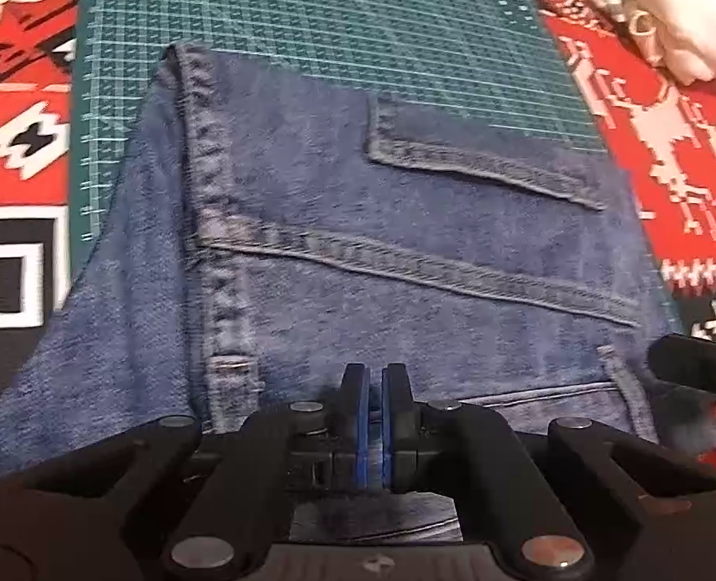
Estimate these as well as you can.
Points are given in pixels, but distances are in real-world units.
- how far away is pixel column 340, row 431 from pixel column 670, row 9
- 447 mm
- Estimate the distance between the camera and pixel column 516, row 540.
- 63 mm
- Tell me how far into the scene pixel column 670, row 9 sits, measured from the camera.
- 386 mm
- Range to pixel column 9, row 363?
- 164 mm
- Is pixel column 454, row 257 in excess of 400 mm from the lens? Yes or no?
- no
